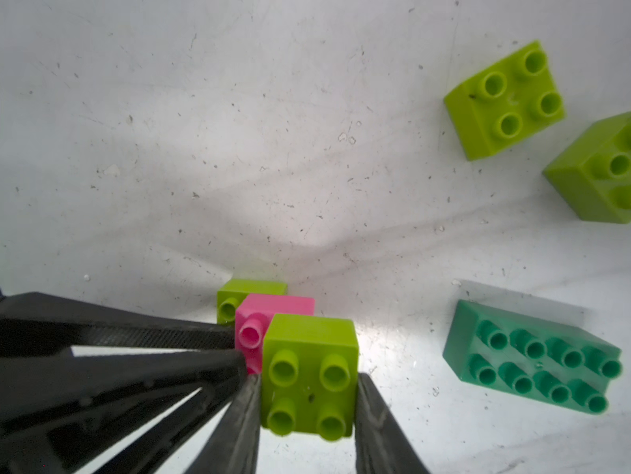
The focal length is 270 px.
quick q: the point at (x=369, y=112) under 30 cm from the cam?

Yes

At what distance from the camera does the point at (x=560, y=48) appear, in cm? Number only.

12.4

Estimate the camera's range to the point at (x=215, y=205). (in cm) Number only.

14.0

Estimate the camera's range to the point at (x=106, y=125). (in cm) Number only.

13.9

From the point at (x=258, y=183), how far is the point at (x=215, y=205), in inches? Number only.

1.0

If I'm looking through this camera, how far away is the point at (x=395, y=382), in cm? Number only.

14.5

